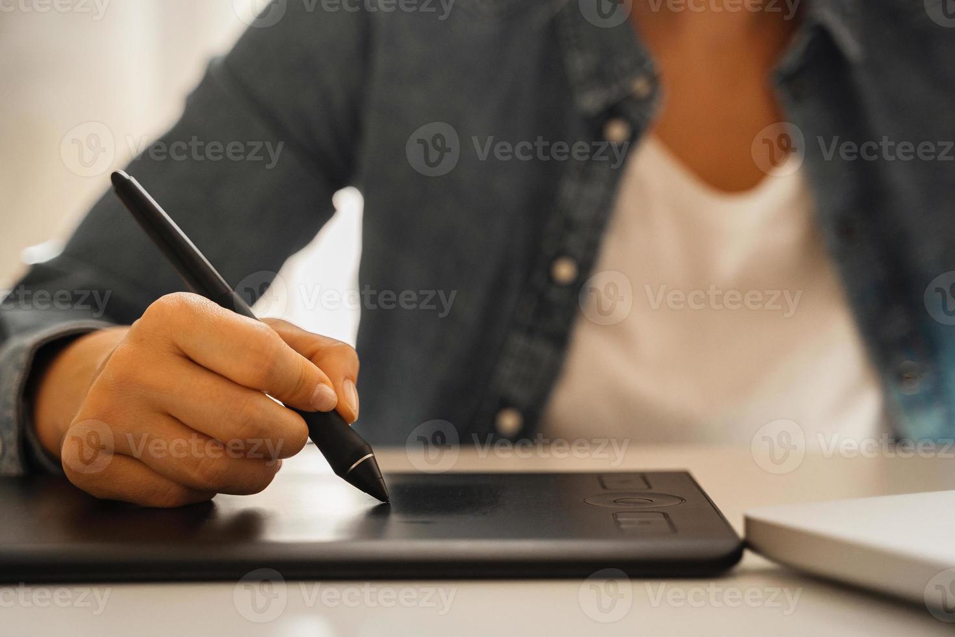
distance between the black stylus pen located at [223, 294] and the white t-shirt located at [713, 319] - 35.1 cm
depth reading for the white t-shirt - 66.7 cm
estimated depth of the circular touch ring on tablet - 38.1 cm
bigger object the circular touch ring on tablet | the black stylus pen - the black stylus pen
